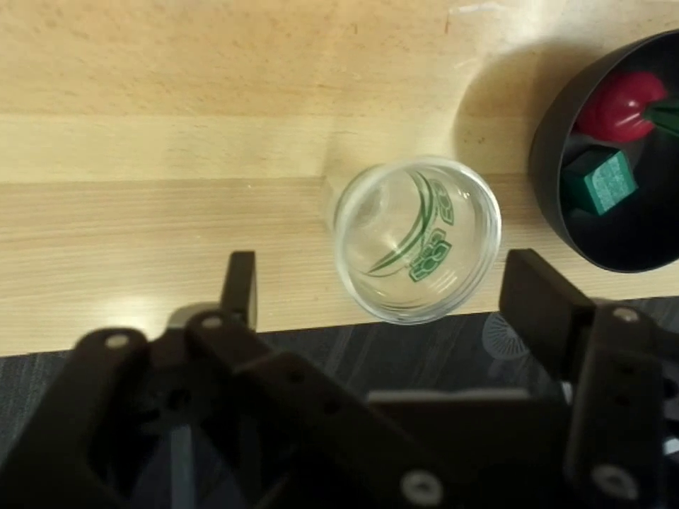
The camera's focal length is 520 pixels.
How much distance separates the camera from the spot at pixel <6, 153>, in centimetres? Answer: ~31.8 centimetres
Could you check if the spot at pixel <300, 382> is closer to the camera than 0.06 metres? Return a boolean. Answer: False
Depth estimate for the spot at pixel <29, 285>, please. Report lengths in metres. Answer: ~0.346 metres
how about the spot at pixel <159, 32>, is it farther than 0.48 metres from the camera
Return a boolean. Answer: False
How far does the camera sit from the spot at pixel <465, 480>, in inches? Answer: ~3.0 inches
